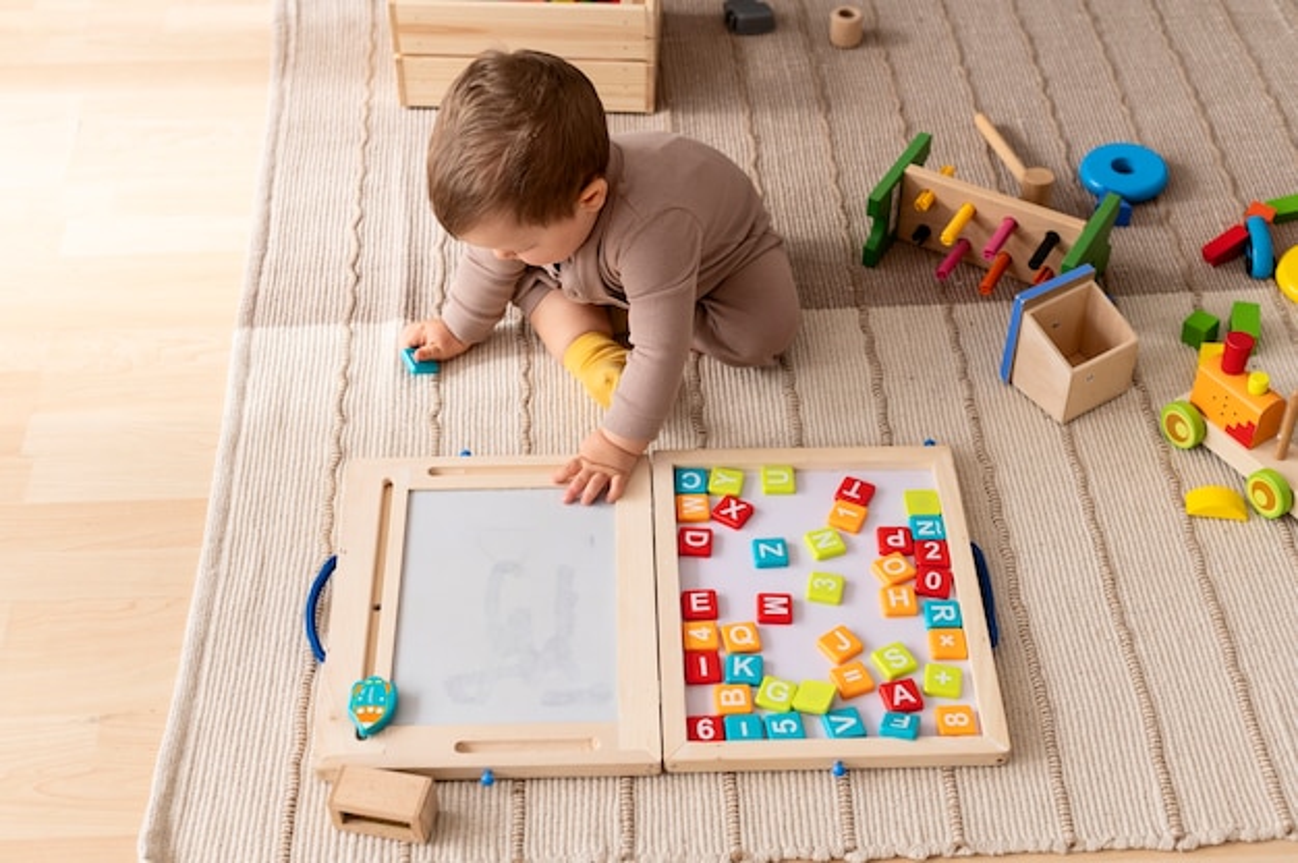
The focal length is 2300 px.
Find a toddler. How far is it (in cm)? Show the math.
Position in the image: (600, 252)
Endpoints: (455, 81), (732, 364)
Span in the image = sqrt((732 - 455)**2 + (364 - 81)**2) = 396 px
Actual span ~ 37.4 cm
Distance from the camera = focal length * actual span / span in the image = 2300 * 37.4 / 396 = 217.2 cm
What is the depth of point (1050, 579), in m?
2.21
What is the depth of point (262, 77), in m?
2.77
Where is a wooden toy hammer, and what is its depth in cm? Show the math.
Position in the image: (1025, 177)
Endpoints: (975, 115), (1048, 206)
Span in the image = sqrt((1048 - 975)**2 + (206 - 115)**2) = 117 px
Actual span ~ 12.7 cm
Distance from the camera = focal length * actual span / span in the image = 2300 * 12.7 / 117 = 249.7 cm
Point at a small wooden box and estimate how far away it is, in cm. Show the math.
Position in the image: (1068, 347)
Endpoints: (1060, 276), (1077, 415)
Span in the image = sqrt((1077 - 1060)**2 + (415 - 276)**2) = 140 px
Actual span ~ 14.2 cm
Distance from the camera = focal length * actual span / span in the image = 2300 * 14.2 / 140 = 233.3 cm
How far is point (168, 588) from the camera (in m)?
2.22
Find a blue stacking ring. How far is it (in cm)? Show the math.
Position in the image: (1124, 173)
Endpoints: (1079, 166), (1166, 177)
Span in the image = sqrt((1166 - 1079)**2 + (177 - 166)**2) = 88 px
Actual span ~ 9.8 cm
Distance from the camera = focal length * actual span / span in the image = 2300 * 9.8 / 88 = 256.1 cm
